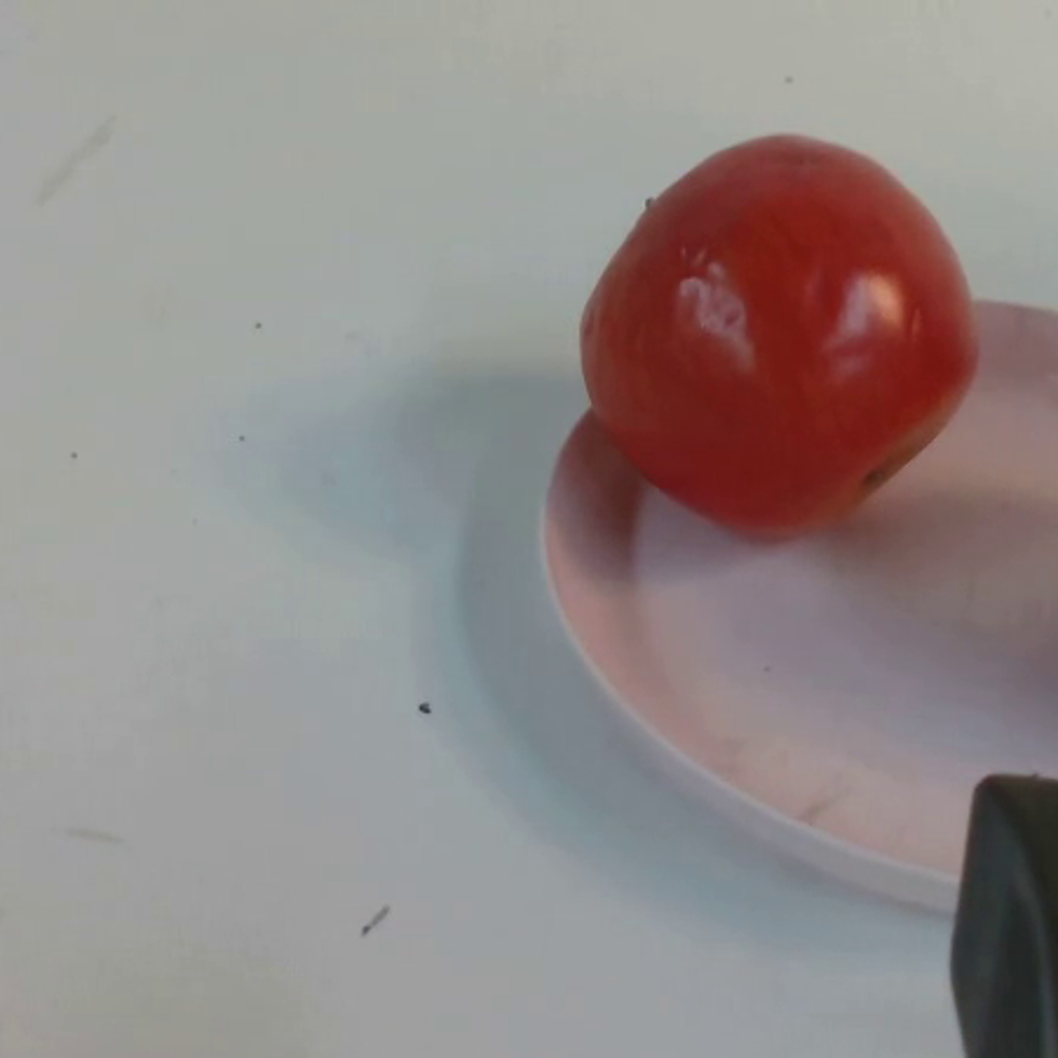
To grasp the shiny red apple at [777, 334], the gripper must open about 77 millimeters.
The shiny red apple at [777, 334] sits 273 millimeters from the camera.
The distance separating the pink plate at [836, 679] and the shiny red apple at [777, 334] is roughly 72 millimeters.
